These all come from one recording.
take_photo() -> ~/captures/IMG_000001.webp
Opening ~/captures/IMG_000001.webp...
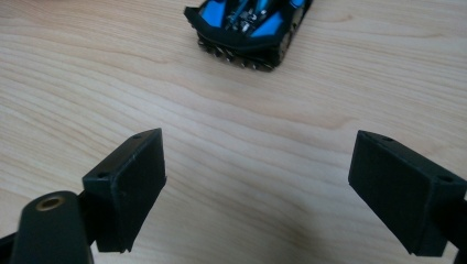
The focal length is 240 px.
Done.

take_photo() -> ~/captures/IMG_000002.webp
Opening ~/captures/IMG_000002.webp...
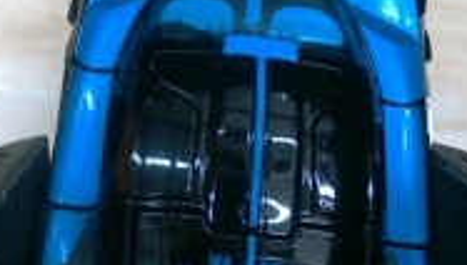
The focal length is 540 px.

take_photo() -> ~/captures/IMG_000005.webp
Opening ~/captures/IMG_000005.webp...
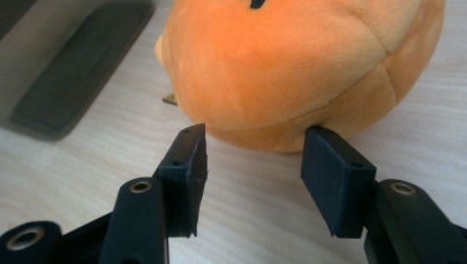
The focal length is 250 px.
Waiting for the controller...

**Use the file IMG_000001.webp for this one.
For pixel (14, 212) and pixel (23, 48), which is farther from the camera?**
Pixel (23, 48) is more distant.

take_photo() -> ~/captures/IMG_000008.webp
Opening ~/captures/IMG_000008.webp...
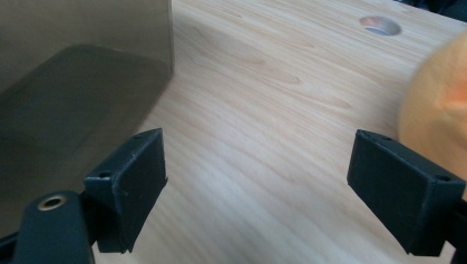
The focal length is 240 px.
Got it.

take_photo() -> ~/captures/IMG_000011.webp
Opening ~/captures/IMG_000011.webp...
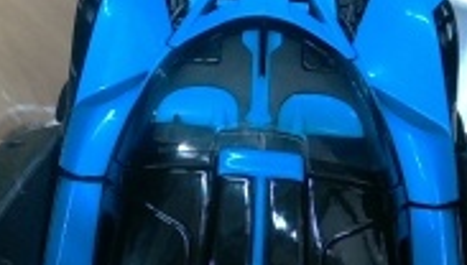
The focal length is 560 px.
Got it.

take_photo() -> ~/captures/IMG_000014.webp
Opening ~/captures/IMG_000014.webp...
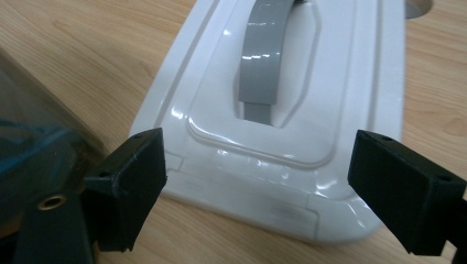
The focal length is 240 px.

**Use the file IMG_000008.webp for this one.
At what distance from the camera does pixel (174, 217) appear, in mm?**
146mm, roughly.

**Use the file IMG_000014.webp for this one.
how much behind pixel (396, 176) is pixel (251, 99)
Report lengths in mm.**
About 73mm further away.

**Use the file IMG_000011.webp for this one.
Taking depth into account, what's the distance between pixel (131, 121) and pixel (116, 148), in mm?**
That's roughly 5mm.

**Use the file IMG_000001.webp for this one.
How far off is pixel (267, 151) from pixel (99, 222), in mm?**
Around 98mm.

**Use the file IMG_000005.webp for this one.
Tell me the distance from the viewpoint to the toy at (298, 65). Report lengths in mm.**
Roughly 91mm.

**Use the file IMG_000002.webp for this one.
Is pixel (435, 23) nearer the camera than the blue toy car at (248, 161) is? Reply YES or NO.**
NO.

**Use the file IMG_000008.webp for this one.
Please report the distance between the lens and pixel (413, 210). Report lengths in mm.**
Around 69mm.

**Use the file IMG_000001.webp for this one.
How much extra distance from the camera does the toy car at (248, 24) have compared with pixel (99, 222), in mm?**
Around 89mm, I think.

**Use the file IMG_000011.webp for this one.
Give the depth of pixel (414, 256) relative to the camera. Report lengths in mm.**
77mm or so.

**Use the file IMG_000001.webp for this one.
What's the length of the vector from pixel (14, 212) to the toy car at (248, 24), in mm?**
Roughly 174mm.

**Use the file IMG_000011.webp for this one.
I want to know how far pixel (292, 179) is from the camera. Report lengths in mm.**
Looks like 79mm.

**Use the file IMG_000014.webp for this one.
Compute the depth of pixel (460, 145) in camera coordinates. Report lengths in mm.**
Estimated at 149mm.

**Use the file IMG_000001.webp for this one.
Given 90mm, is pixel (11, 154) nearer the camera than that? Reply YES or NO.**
NO.

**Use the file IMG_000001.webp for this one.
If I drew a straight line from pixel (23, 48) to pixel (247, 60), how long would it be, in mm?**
Roughly 182mm.

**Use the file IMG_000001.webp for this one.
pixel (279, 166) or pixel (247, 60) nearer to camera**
I'd say pixel (279, 166).

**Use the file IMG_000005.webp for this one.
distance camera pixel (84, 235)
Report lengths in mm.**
It's 61mm away.

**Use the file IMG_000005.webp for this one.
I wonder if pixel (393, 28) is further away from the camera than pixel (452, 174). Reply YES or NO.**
NO.

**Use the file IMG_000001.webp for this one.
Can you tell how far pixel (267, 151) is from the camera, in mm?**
It's roughly 142mm from the lens.

